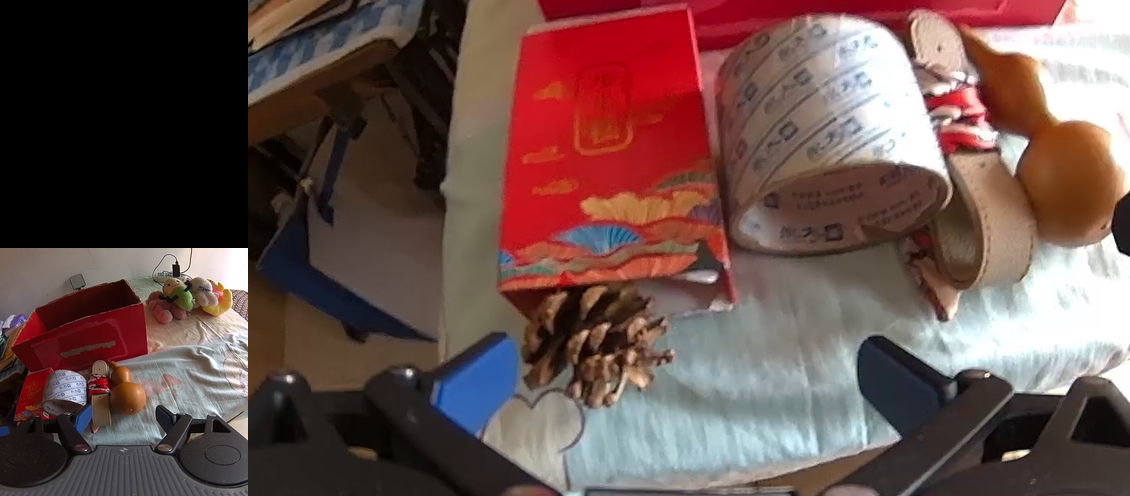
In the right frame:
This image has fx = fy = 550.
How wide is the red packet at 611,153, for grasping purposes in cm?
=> 7
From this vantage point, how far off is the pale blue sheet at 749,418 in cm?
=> 20
